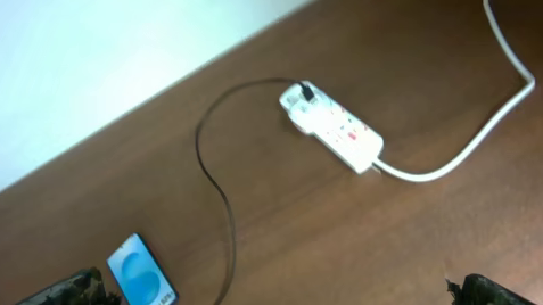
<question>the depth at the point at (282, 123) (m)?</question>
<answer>around 0.675 metres</answer>
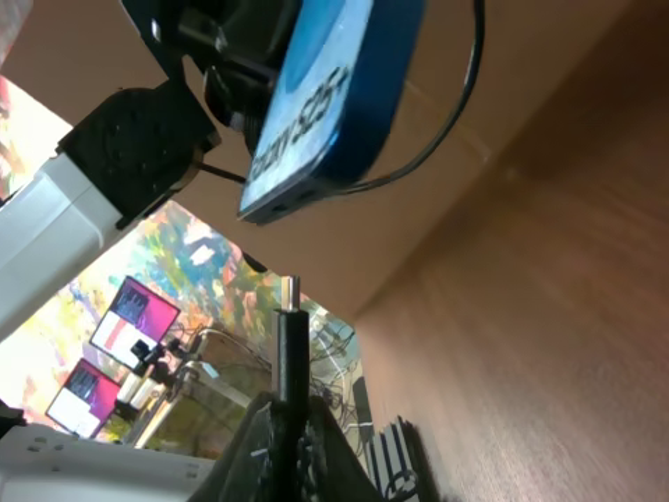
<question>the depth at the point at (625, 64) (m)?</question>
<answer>around 0.633 metres</answer>
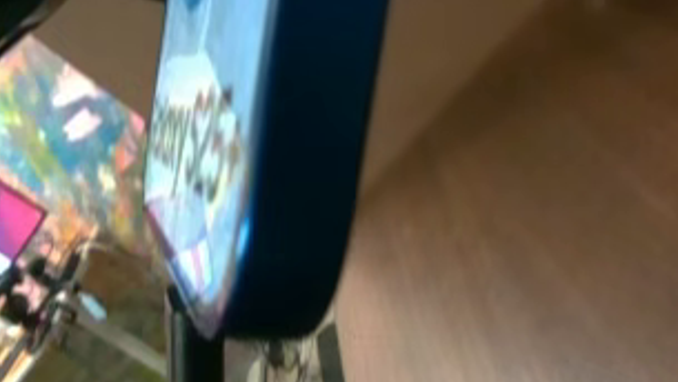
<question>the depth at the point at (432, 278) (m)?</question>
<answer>around 0.637 metres</answer>
